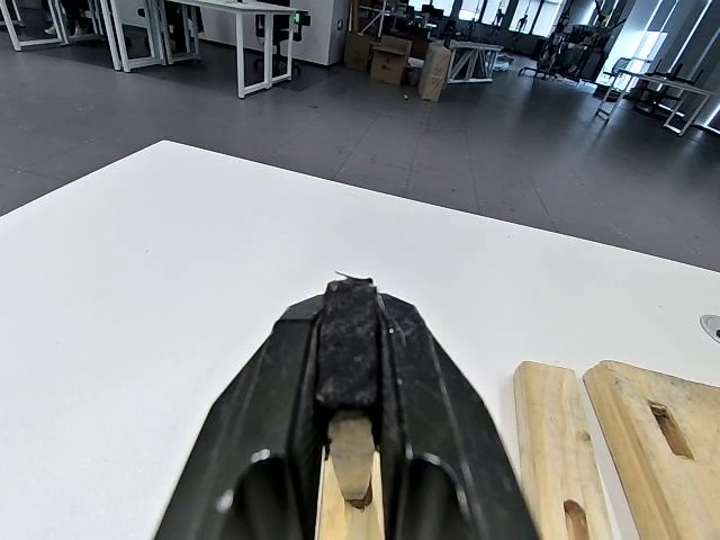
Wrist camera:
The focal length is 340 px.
### Tell me the distance between the point at (633, 338) and the thin pale wooden crossbar at (351, 456). Tell me briefly.
Around 34.2 cm, point to point.

### The point at (298, 325) or the point at (540, 361): which one is farther away from the camera? Answer in a sentence.
That would be the point at (540, 361).

### I want to know how far the point at (34, 281) is from the camera. Tell me briefly.
Looks like 25.4 cm.

### What depth does the camera see the thin pale wooden crossbar at (351, 456) at? Tell me briefly.
Close to 7.2 cm.

